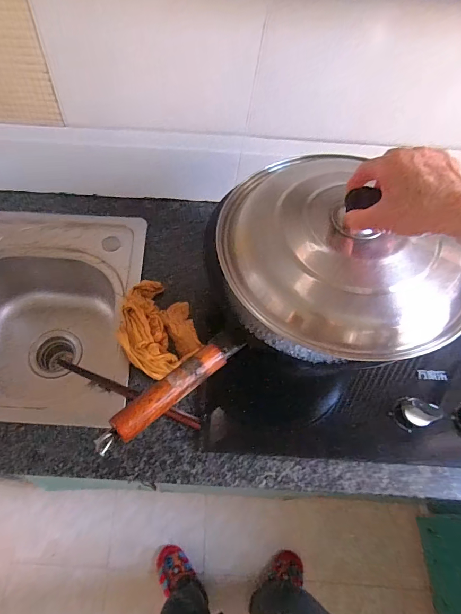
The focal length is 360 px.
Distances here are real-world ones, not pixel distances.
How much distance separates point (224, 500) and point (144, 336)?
2.775 ft

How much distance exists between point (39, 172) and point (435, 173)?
655 millimetres

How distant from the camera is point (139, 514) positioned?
107.0 cm

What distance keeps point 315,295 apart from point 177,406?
25.8 centimetres

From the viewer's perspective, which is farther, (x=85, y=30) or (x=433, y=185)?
(x=85, y=30)

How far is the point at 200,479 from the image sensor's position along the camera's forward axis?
0.482 meters

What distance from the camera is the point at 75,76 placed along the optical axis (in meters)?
0.557

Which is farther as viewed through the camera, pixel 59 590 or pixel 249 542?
pixel 249 542

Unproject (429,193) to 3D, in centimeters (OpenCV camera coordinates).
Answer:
(15.9, -8.9, 33.5)

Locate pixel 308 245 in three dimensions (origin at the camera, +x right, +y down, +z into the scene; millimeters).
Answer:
(83, -65, 435)

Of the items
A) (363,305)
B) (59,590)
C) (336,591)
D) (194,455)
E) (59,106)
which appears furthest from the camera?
(336,591)

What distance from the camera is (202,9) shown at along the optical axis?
51.6 centimetres

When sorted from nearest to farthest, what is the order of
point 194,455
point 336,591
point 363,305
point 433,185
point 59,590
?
point 433,185, point 363,305, point 194,455, point 59,590, point 336,591

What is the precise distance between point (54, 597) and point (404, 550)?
1.103 metres

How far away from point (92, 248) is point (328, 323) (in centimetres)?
46.1

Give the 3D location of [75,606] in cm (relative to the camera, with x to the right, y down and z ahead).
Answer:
(-45.9, 89.6, 90.3)

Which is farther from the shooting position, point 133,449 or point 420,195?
point 133,449

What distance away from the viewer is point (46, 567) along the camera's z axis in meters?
0.947

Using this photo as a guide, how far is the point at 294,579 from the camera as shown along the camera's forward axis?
3.270 feet

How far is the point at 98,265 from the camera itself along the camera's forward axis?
66.1 cm

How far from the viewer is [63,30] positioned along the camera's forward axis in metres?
0.506

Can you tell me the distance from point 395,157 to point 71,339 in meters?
0.638

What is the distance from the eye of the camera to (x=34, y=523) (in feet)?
3.312
